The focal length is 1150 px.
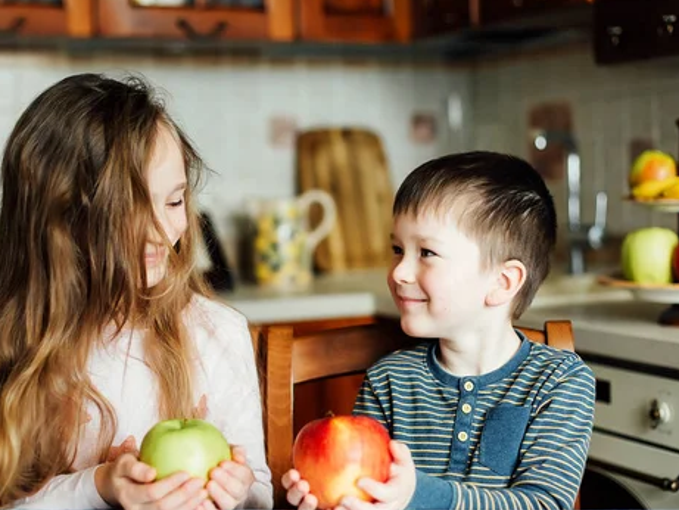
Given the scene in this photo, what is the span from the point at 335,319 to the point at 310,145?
0.69 m

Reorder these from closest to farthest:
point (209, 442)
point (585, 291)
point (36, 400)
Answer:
point (209, 442) → point (36, 400) → point (585, 291)

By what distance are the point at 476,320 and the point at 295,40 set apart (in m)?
1.62

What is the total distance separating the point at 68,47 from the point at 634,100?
4.58ft

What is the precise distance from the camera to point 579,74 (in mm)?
2933

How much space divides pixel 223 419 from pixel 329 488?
1.28 feet

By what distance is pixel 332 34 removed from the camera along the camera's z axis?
2850 mm

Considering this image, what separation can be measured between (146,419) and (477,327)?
16.2 inches

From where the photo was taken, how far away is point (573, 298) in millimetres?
2363

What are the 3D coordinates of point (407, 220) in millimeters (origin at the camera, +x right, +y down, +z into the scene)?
(79, -40, 1338)

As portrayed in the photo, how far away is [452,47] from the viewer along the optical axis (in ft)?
10.6

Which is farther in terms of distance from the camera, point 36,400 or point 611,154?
point 611,154

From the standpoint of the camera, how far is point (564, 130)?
3003mm

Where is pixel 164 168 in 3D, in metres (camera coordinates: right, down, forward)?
(-0.21, -0.10, 1.37)

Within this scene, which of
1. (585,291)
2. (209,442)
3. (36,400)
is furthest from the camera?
(585,291)

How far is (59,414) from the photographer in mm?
1273

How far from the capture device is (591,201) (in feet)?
9.53

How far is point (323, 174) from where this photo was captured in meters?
3.12

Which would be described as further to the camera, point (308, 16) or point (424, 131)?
point (424, 131)

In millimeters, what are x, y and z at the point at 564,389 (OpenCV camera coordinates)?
(252, 150, 1290)

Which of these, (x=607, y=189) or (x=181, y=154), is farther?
(x=607, y=189)

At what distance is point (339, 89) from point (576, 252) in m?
0.86

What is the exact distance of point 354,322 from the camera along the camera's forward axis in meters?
2.63
